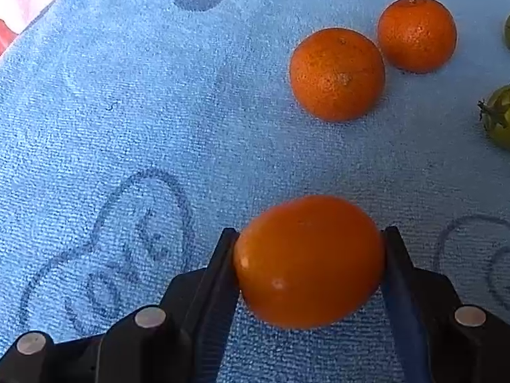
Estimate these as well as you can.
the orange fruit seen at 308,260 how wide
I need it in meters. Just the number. 0.038
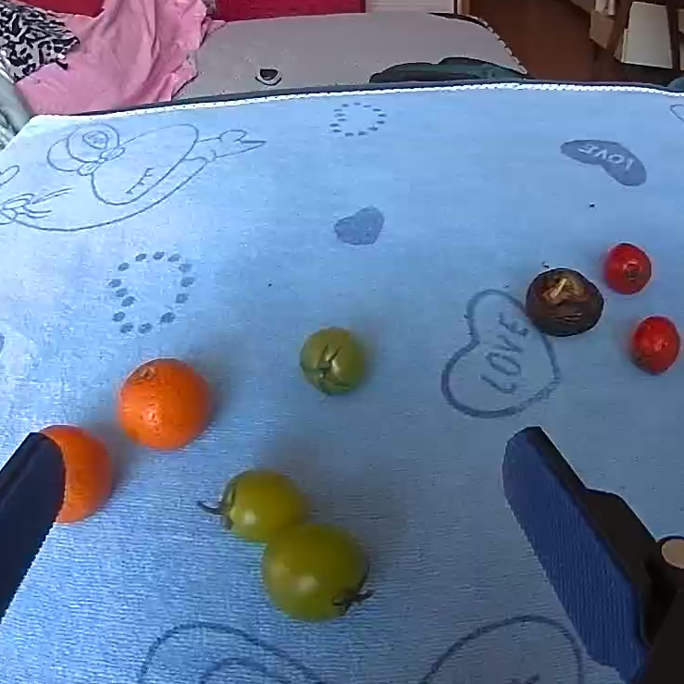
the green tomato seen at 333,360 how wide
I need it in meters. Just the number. 0.028
